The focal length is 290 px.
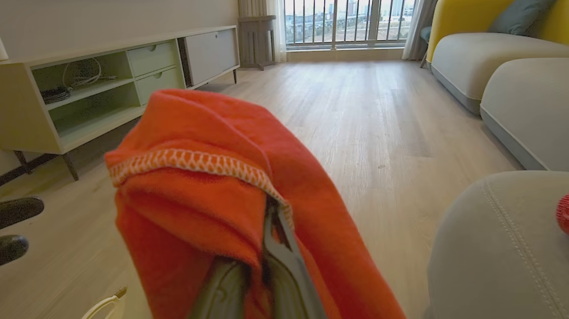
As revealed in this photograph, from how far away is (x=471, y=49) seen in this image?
5.609ft

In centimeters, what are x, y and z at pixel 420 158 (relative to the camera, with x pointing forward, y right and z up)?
(126.4, 57.0, 0.5)

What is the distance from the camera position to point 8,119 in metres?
1.06

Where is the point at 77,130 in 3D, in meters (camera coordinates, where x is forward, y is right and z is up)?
(1.239, -0.967, 0.134)

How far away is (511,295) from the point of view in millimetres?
313

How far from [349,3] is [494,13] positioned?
1.69 m

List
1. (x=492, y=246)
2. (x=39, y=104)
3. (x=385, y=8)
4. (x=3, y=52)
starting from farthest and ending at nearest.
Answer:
(x=385, y=8) > (x=3, y=52) > (x=39, y=104) > (x=492, y=246)

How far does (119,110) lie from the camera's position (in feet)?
4.88

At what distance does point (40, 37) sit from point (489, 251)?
6.182 feet

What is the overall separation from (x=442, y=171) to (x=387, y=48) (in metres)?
2.76

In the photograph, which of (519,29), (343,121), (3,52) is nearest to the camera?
(3,52)

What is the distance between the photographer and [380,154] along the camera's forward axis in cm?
131.3

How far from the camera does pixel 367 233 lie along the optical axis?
33.73 inches

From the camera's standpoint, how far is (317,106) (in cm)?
198.3

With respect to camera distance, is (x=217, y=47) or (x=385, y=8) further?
(x=385, y=8)

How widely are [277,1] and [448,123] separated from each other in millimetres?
2561

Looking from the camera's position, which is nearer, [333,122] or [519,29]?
[333,122]

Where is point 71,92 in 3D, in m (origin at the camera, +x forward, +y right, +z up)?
(1.206, -0.975, 0.309)

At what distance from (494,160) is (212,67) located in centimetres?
187.1

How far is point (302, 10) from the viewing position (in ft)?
11.95

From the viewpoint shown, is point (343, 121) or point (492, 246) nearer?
point (492, 246)

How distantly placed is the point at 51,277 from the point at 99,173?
63.5 centimetres

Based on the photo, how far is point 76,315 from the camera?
623 millimetres
